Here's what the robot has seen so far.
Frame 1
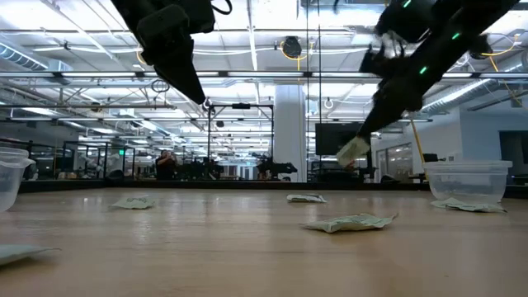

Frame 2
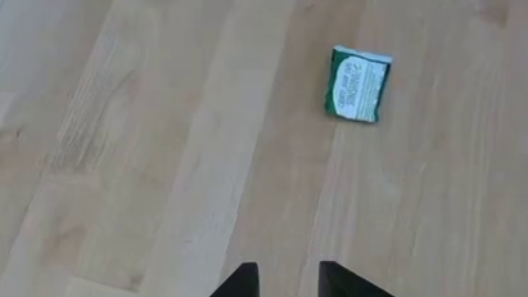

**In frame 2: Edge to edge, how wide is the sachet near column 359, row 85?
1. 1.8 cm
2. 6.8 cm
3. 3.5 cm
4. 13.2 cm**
3. 3.5 cm

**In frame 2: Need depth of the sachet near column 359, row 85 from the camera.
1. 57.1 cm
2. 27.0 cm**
2. 27.0 cm

